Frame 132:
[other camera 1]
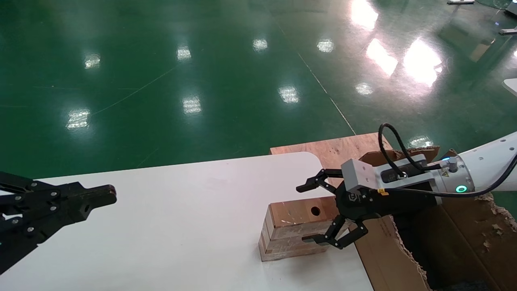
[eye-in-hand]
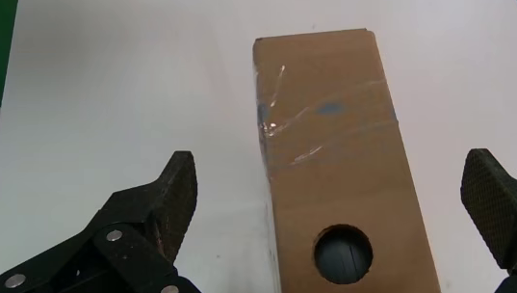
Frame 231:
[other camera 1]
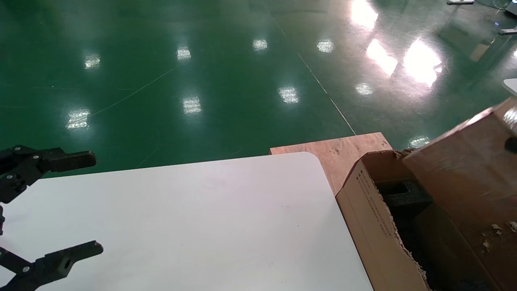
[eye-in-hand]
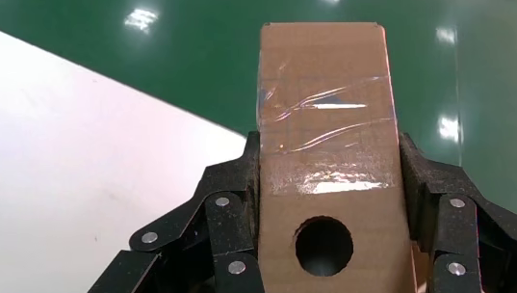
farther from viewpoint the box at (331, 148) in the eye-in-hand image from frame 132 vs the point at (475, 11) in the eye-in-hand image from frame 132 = point at (475, 11) in the eye-in-hand image from frame 132
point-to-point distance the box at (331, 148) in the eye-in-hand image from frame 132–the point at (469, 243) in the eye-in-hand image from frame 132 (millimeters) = 258
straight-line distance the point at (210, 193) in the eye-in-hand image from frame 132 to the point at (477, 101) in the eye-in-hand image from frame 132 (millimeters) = 268
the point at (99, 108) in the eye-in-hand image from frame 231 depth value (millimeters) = 679
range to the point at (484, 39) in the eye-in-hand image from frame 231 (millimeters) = 901
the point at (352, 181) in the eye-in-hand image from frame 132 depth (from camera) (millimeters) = 140
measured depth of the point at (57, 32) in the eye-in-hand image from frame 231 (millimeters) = 756
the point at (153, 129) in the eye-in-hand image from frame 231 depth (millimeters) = 671
